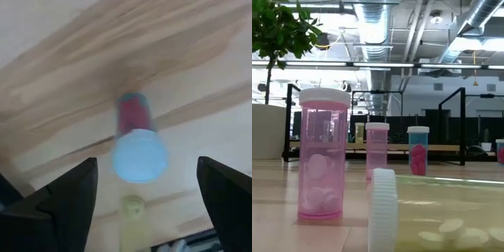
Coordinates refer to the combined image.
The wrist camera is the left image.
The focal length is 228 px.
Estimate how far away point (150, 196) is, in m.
0.202
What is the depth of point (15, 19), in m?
0.128
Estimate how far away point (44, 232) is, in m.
0.053
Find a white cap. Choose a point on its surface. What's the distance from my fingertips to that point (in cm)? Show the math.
Where the fingertips would meet: at (147, 167), depth ~ 11.0 cm
White cap: at (140, 157), depth ~ 10.9 cm
Ahead = object depth - fingertip depth = 10.9 - 11.0 = -0.1 cm
Right of the fingertips ~ -0.4 cm
Down from the fingertips ~ -0.5 cm
Distance = sqrt(ahead**2 + right**2 + down**2) = sqrt((-0.1)**2 + (-0.4)**2 + (-0.5)**2) = 0.6 cm
